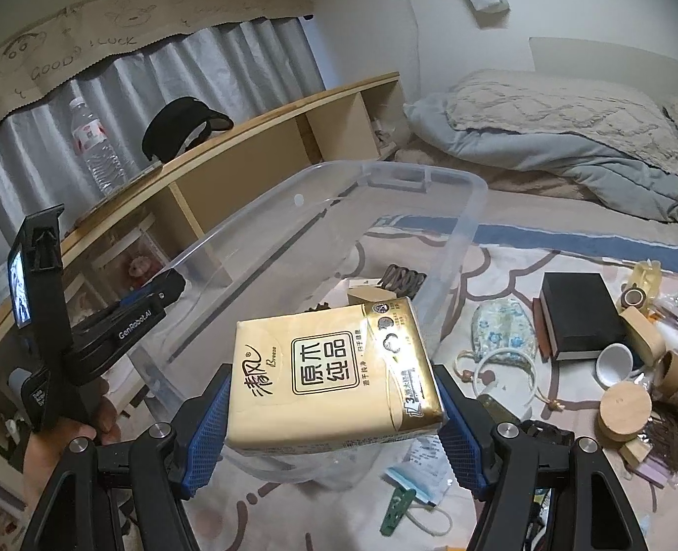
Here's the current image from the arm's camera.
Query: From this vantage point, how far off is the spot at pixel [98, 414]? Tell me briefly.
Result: Around 0.145 m.
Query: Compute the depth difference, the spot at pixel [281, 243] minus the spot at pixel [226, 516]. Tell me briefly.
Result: Around 0.189 m, I think.
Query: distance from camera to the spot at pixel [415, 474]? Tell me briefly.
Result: Estimated at 0.244 m.
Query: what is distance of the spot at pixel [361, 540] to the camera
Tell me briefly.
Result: About 0.206 m from the camera.
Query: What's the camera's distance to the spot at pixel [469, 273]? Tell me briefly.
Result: Maybe 0.478 m.
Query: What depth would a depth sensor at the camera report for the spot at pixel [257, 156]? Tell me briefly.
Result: About 0.912 m.
